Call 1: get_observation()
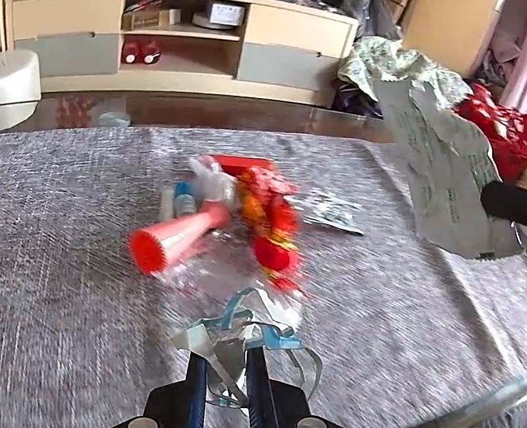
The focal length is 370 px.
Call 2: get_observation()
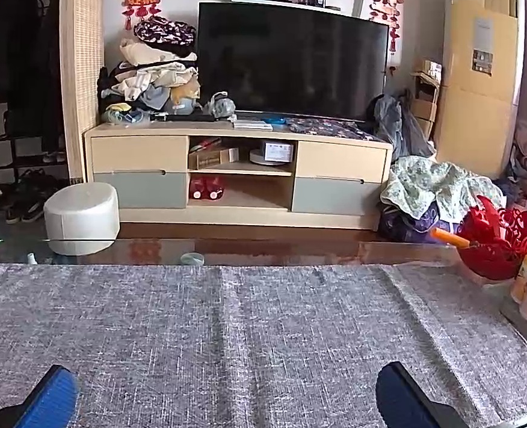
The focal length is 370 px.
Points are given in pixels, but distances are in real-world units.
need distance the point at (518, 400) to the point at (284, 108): 187.4cm
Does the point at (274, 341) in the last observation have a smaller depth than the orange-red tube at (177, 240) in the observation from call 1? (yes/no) No
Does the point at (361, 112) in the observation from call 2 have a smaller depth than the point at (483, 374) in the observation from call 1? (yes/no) No
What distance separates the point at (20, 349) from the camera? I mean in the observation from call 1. 20.1cm
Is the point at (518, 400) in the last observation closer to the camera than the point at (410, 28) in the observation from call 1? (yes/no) Yes
